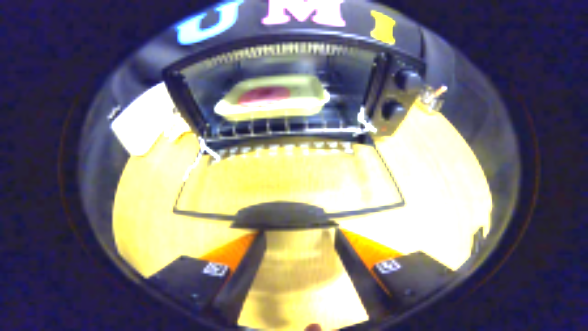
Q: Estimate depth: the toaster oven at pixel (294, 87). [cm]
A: 20.0
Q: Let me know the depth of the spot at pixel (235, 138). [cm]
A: 20.9
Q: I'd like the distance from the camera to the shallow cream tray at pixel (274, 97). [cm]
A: 17.7
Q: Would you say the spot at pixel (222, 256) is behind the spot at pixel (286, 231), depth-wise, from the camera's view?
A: No.
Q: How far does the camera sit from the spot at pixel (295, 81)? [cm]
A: 21.1
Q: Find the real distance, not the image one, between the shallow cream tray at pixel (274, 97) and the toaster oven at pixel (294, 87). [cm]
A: 5.0
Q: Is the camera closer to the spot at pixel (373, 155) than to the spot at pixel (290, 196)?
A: No.
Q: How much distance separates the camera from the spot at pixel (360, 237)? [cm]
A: 11.6
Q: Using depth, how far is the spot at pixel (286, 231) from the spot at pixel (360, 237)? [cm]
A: 9.0
